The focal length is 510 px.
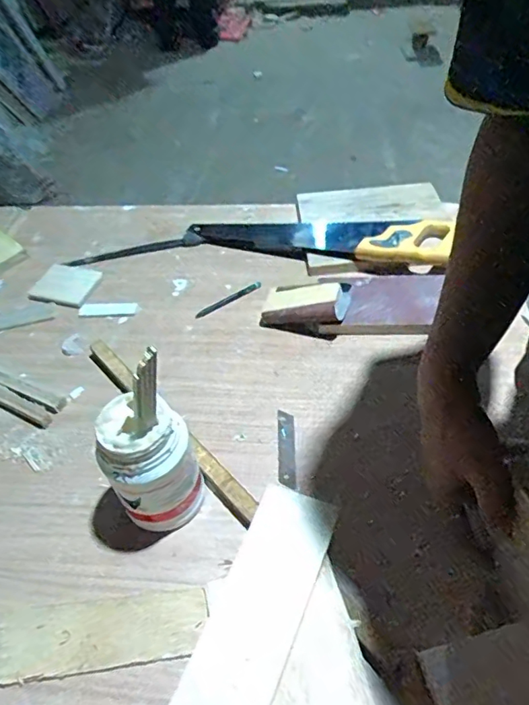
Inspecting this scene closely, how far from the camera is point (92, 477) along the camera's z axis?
534 mm

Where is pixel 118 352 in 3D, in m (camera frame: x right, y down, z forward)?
(-0.180, 0.000, 0.634)

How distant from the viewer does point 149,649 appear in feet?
1.383

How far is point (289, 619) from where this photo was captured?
1.368 ft

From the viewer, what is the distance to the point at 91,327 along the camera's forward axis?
665mm

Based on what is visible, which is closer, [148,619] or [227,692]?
[227,692]

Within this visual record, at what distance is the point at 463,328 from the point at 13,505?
0.462m

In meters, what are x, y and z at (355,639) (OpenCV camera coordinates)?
(0.072, 0.227, 0.406)

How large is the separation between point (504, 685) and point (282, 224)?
0.634m

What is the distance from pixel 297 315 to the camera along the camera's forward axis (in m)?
0.643

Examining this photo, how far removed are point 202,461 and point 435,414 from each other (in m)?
0.230

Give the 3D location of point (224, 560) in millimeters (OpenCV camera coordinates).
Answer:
(-37, 190, 469)

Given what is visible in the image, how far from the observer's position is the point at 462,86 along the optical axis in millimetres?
360

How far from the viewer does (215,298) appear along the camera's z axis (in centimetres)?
69.9

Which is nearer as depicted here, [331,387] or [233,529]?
[233,529]

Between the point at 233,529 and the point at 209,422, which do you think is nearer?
the point at 233,529

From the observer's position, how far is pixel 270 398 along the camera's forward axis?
0.592 metres

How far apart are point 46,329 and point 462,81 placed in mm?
556

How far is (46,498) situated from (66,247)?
41.4 centimetres

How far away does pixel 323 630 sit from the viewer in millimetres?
412

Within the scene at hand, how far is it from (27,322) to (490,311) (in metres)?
0.563

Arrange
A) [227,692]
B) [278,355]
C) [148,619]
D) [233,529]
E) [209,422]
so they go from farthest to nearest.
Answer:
[278,355] > [209,422] > [233,529] > [148,619] > [227,692]

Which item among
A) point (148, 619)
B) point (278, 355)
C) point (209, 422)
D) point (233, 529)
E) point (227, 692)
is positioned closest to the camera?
point (227, 692)
